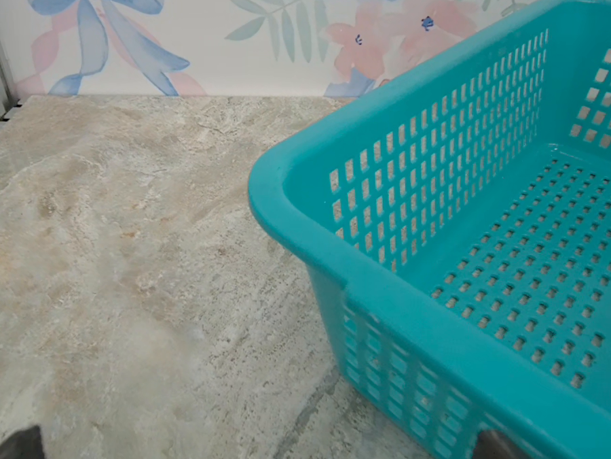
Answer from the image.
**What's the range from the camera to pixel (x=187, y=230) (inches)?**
~11.8in

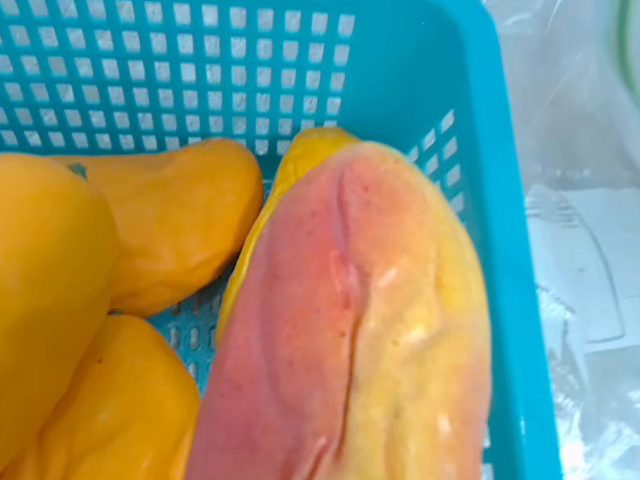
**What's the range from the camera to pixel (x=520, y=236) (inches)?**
~7.5in

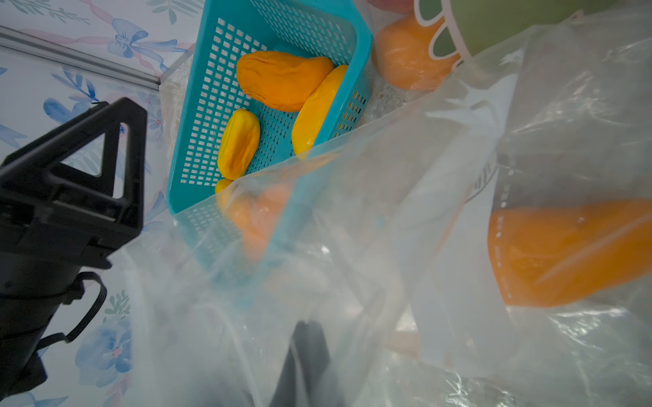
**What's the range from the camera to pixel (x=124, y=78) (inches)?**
~24.5in

